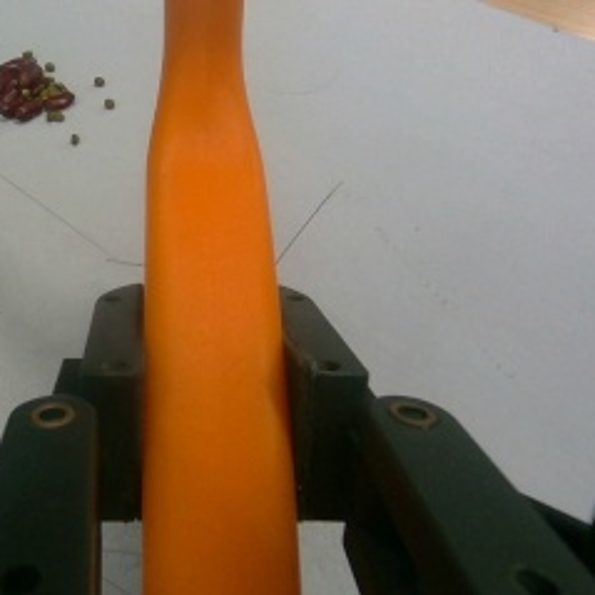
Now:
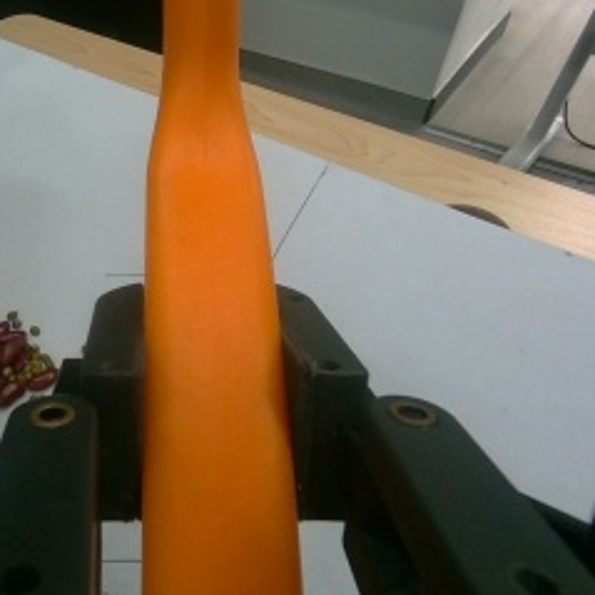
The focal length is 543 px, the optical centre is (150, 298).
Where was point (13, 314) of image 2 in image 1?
[28, 54]
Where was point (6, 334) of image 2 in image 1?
[22, 66]
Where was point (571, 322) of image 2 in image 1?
[549, 81]
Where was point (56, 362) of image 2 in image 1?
[70, 91]
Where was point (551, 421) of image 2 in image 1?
[518, 149]
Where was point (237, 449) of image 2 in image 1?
moved
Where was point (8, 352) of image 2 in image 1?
[25, 78]
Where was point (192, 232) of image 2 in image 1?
moved
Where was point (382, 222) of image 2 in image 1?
out of view
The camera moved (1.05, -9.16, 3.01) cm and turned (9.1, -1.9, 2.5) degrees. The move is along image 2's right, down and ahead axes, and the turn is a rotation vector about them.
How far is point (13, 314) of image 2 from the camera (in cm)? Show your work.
In image 1: (28, 54)
Lens distortion: small
With the camera's turn undone = (28, 54) rotated by (-9.1, 1.9, -2.5) degrees = (45, 157)
Shift in y = 157 - 314 = -157 px
Pixels from centre = 157 - 298 = -141 px
Depth = (focal length * move down - pixels from centre * move ahead) / shift = (543 * (-9.16) - (-141) * 3.01) / (-157) = (-4973.88 - (-424.41)) / (-157) = -4549.47 / (-157) = 29.0 cm
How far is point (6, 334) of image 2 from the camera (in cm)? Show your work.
In image 1: (22, 66)
Lens distortion: small
With the camera's turn undone = (22, 66) rotated by (-9.1, 1.9, -2.5) degrees = (39, 168)
Shift in y = 168 - 334 = -166 px
Pixels from centre = 168 - 298 = -130 px
Depth = (focal length * move down - pixels from centre * move ahead) / shift = (543 * (-9.16) - (-130) * 3.01) / (-166) = (-4973.88 - (-391.3)) / (-166) = -4582.58 / (-166) = 27.6 cm
